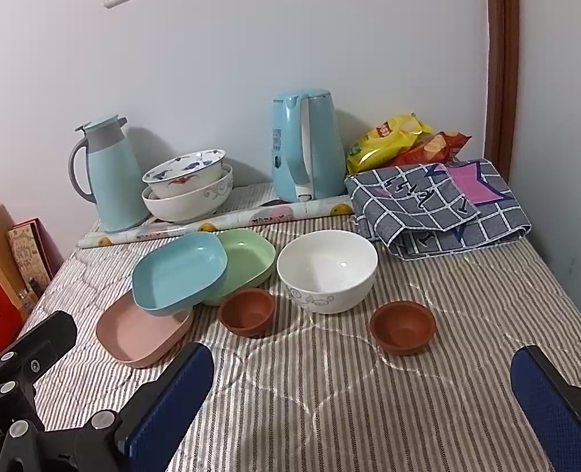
Prompt: Tell me which of the spot at (398, 209) and the spot at (220, 228) is more distant from the lens.
Response: spot at (220, 228)

Prompt: Tell me which of the spot at (505, 355) and the spot at (540, 245) is more distant from the lens.
Response: spot at (540, 245)

Prompt: Tell me which of the spot at (521, 17) and the spot at (74, 228) is more distant from the lens.
Response: spot at (74, 228)

Prompt: Between the spot at (505, 355) and the spot at (74, 228), how far is it? Answer in cm. Number only.
Response: 104.9

